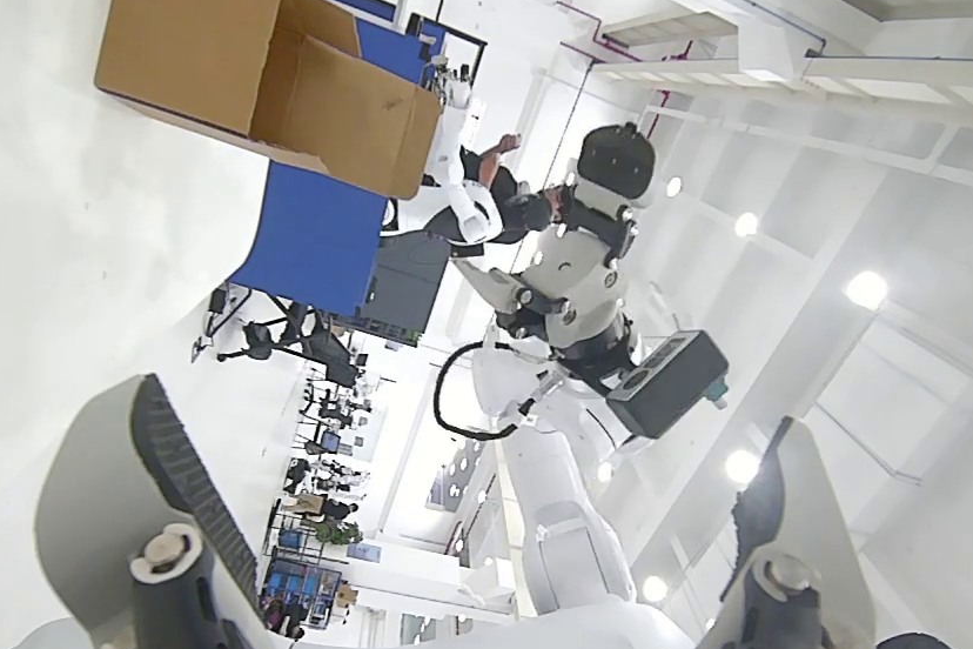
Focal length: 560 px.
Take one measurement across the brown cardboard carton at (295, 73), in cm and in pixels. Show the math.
Actual span ~ 20.2 cm
Opposite edges: (109, 10), (436, 121)
Span in pixels = sqrt((436 - 109)**2 + (121 - 10)**2) = 345 px
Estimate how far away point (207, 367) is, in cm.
318.9
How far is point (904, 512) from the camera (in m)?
4.252
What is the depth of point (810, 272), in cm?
502.2
